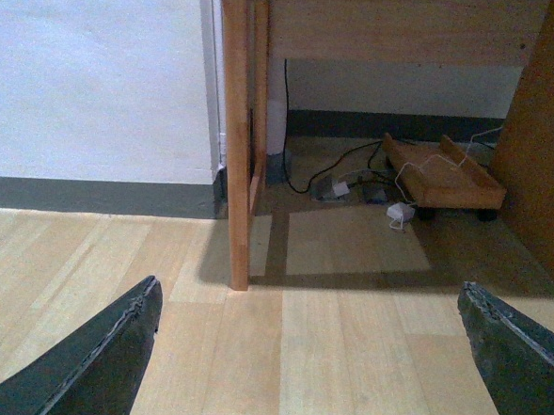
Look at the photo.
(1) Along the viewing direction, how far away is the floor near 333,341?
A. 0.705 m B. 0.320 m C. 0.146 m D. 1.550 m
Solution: A
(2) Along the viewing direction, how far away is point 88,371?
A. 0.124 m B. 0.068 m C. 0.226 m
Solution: B
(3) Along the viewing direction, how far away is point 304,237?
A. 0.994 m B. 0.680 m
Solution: A
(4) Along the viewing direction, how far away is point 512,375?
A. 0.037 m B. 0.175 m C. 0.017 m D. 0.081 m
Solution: D
